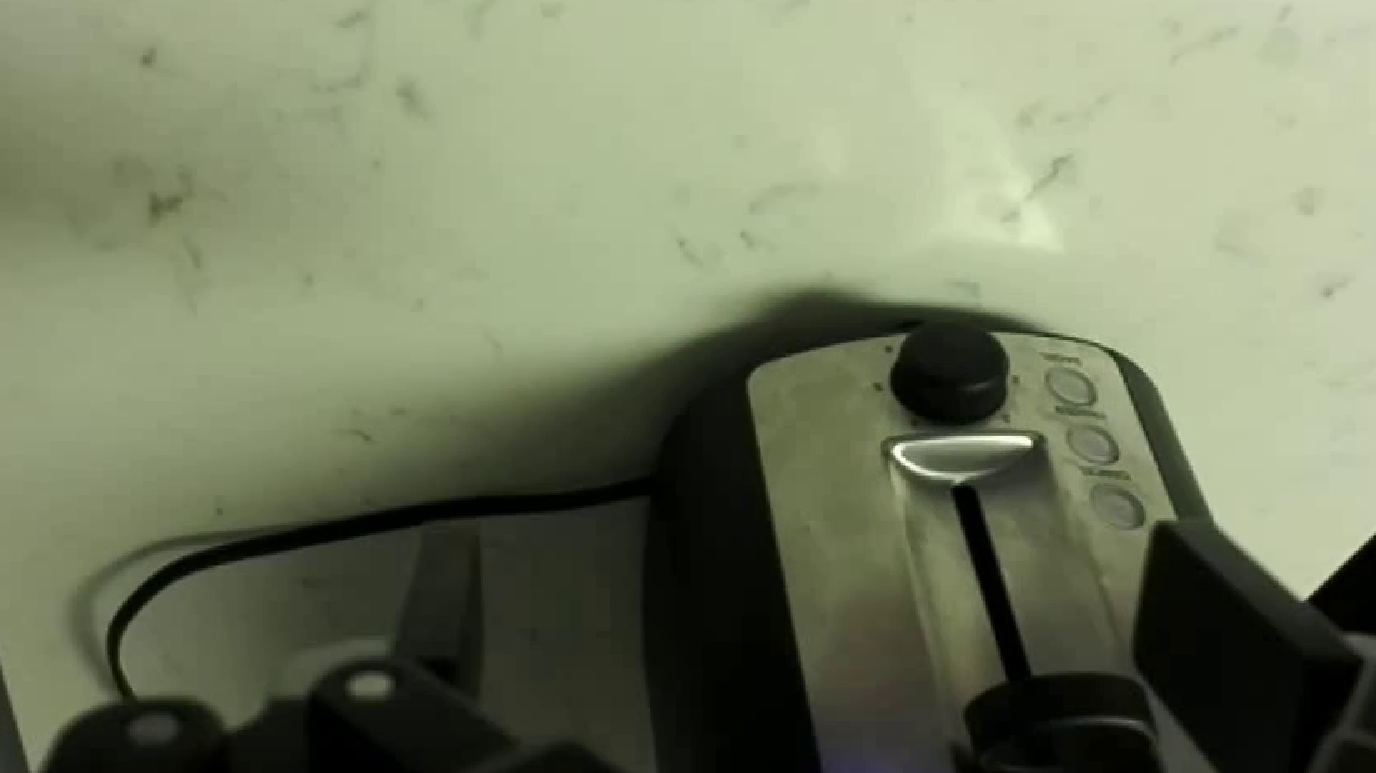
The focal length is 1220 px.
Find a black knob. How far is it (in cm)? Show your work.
Location: (950, 365)
Opposite edges: (897, 359), (1007, 387)
Size in pixels = √((1007 - 897)² + (387 - 359)²) = 114 px
Physical size ≈ 2.8 cm
Distance from the camera = focal length × physical size / size in pixels = 1220 × 2.8 / 114 = 30.0 cm
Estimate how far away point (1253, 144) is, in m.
0.31
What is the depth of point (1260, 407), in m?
0.39
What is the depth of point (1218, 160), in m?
0.32
